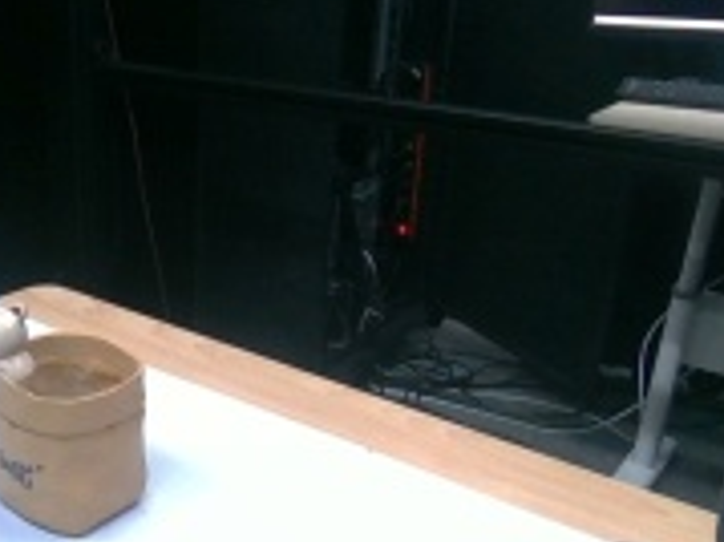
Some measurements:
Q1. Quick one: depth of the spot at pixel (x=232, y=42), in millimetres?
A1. Estimated at 1658 millimetres.

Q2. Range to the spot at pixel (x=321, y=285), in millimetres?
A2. 1711 millimetres from the camera.

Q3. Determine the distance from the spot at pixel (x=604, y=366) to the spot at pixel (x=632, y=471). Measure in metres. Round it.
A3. They're about 0.24 metres apart.

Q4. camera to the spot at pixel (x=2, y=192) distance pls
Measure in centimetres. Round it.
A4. Looks like 151 centimetres.

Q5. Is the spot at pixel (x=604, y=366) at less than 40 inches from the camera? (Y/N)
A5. N

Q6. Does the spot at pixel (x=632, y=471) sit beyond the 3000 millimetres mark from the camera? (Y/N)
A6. N

